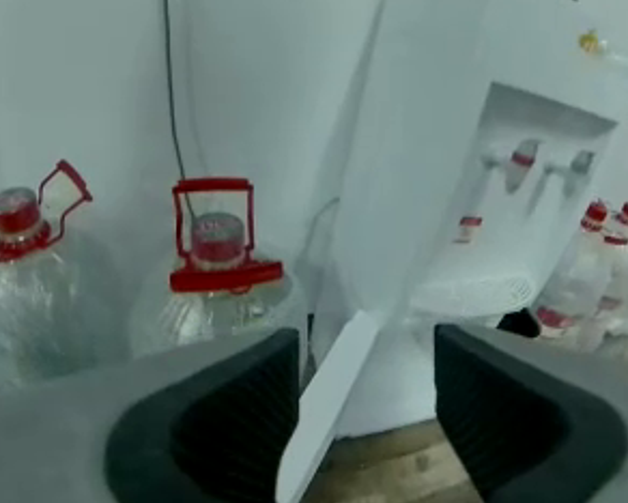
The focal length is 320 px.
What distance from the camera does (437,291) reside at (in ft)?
1.42

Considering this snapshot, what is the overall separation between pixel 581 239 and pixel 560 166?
43.0cm

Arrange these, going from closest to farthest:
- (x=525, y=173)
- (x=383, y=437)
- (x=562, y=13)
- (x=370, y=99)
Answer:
(x=562, y=13) → (x=525, y=173) → (x=370, y=99) → (x=383, y=437)

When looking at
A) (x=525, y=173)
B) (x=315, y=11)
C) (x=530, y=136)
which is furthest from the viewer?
(x=315, y=11)

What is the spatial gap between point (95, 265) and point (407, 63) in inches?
19.59

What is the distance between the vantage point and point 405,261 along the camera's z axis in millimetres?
383

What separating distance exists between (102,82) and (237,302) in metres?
0.36

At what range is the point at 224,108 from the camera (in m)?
0.46

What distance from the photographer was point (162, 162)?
0.49 metres

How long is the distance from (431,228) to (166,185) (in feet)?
1.36

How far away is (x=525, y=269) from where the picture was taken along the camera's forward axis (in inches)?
18.32

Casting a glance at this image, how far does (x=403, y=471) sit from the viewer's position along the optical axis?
0.64 metres

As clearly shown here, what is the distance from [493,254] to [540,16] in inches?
12.94

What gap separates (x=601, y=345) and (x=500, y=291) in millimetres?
926

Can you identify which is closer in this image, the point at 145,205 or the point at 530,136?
the point at 530,136

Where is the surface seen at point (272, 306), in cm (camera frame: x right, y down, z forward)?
(-5.0, 6.6, 40.2)

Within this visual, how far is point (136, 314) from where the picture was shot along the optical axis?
40.7 centimetres

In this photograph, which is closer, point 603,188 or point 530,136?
point 530,136

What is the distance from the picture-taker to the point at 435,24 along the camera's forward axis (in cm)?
27.1

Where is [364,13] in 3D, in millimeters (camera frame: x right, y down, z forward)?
(65, -353, 397)

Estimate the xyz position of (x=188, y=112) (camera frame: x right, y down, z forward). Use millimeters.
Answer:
(-194, -198, 450)

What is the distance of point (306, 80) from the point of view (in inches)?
17.81

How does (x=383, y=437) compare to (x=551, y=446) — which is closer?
(x=551, y=446)
